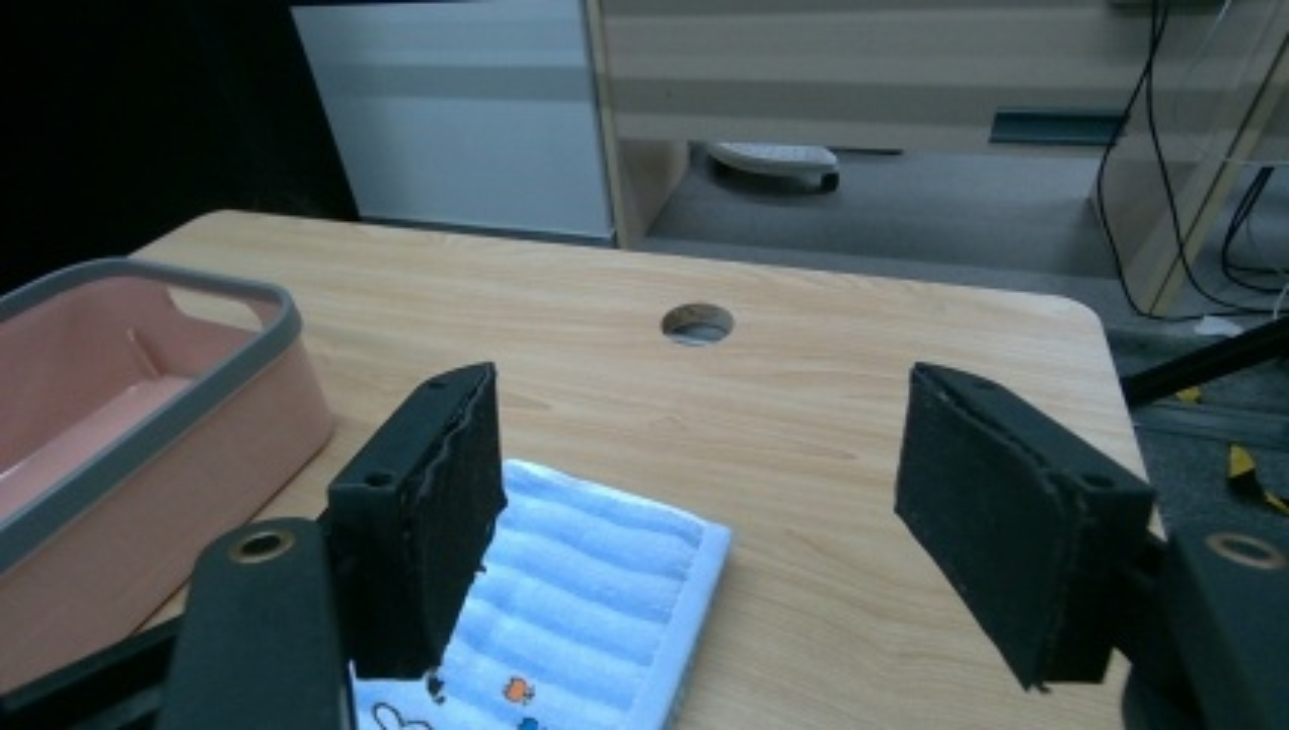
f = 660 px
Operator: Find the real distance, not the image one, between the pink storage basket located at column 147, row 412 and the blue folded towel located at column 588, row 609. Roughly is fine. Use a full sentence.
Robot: The estimated distance from the blue folded towel located at column 588, row 609 to the pink storage basket located at column 147, row 412 is 34 centimetres.
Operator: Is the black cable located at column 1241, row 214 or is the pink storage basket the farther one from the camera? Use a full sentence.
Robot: Between the black cable located at column 1241, row 214 and the pink storage basket, the more distant from the lens is the black cable.
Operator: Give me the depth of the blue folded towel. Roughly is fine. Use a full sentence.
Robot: Measured from the camera, the blue folded towel is 27 centimetres away.
